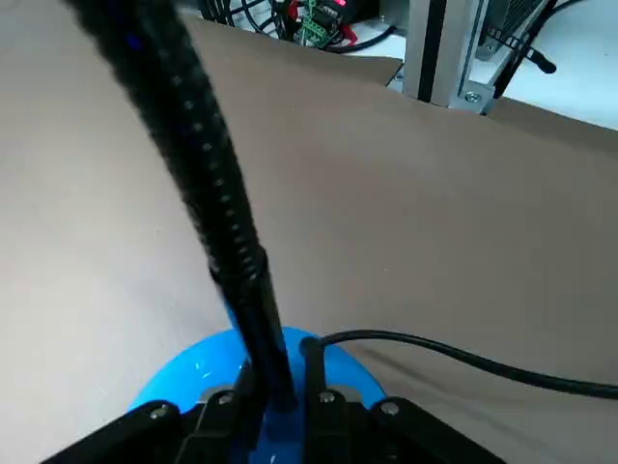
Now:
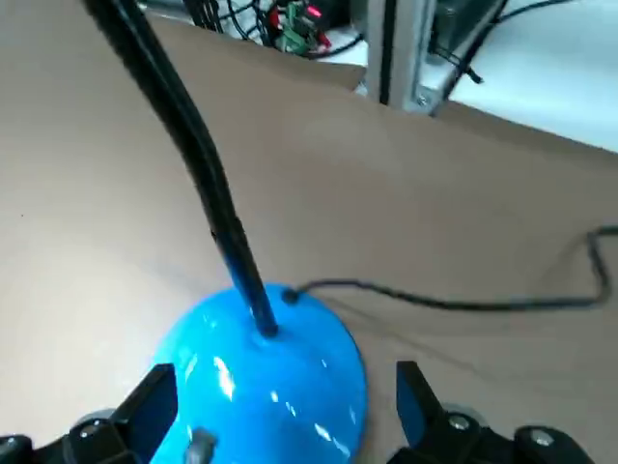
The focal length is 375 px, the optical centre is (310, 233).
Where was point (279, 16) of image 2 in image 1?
[298, 9]
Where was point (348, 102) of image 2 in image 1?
[380, 100]
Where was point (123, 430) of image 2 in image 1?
on the gripper
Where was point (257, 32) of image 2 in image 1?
[272, 25]
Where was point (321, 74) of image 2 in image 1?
[348, 69]
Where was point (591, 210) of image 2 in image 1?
out of view
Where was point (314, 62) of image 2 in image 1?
[340, 56]
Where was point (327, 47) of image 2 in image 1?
[353, 41]
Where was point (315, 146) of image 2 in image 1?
[341, 151]
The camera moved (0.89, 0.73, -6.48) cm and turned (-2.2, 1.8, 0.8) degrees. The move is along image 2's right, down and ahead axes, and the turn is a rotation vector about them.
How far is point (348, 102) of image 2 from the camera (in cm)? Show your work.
Match in image 1: (380, 100)
Lens distortion: small
With the camera's turn undone = (380, 100) rotated by (2.2, -1.8, -0.8) degrees = (367, 83)
Shift in x = 367 - 348 = 19 px
Pixels from centre = 367 - 310 = 57 px
Depth = (focal length * move right - pixels from centre * move ahead) / shift = (375 * 0.89 - 57 * (-6.48)) / 19 = (333.75 - (-369.36)) / 19 = 703.11 / 19 = 37.0 cm
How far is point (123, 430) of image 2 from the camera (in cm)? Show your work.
Match in image 1: it moves with the camera, so can't triangulate
Estimated depth: about 10.4 cm
